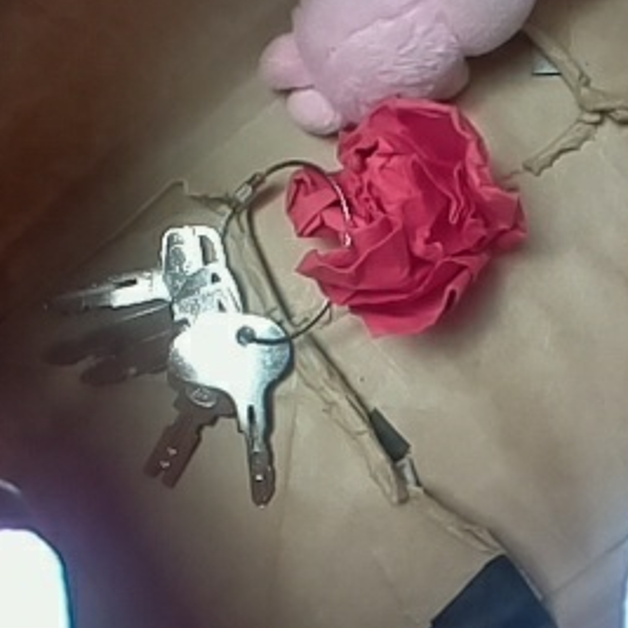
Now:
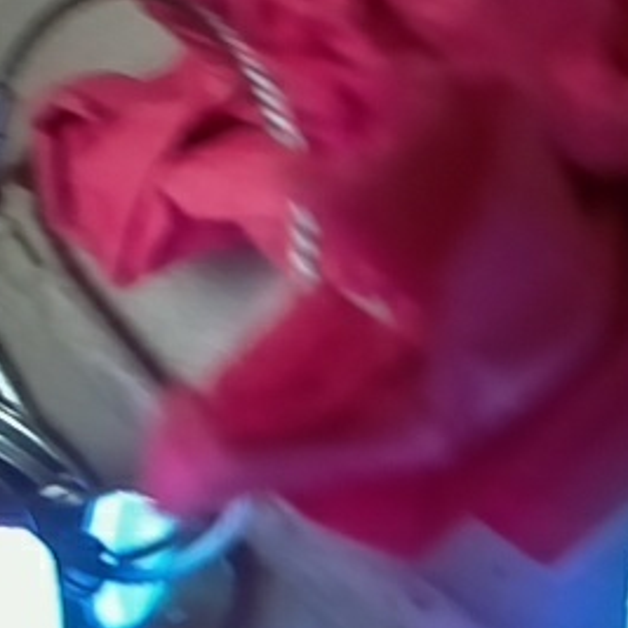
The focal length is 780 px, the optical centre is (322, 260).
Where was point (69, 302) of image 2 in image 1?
[248, 246]
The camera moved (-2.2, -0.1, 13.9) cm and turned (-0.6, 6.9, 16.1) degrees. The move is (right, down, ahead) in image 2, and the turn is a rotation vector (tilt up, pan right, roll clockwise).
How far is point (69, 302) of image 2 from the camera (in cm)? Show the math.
Match in image 1: (248, 246)
Lens distortion: small
With the camera's turn undone = (248, 246) rotated by (0.6, -6.9, -16.1) degrees = (151, 272)
Disparity in x = 151 − 69 = 82 px
Pixels from centre = 151 − 322 = -171 px
Depth = (focal length × move right − pixels from centre × move ahead) ÷ disparity = (780 × (-2.2) − (-171) × 13.9) ÷ 82 = (-1716 − (-2376.9)) ÷ 82 = 660.9 ÷ 82 = 8.1 cm
